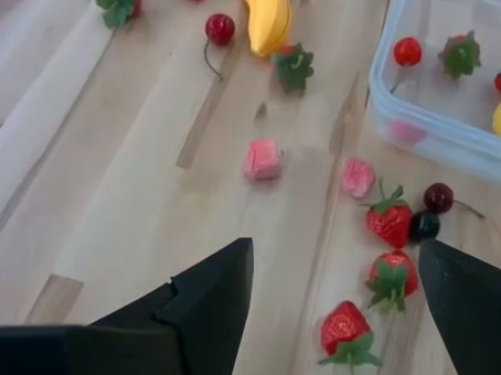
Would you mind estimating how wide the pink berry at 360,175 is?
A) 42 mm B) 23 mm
B
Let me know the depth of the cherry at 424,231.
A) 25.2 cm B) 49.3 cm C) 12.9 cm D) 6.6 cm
A
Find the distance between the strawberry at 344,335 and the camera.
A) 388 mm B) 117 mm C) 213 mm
C
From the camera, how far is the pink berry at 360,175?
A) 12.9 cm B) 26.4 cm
B
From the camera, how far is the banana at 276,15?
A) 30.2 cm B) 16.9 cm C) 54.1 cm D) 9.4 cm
A
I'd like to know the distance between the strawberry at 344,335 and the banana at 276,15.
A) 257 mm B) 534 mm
A
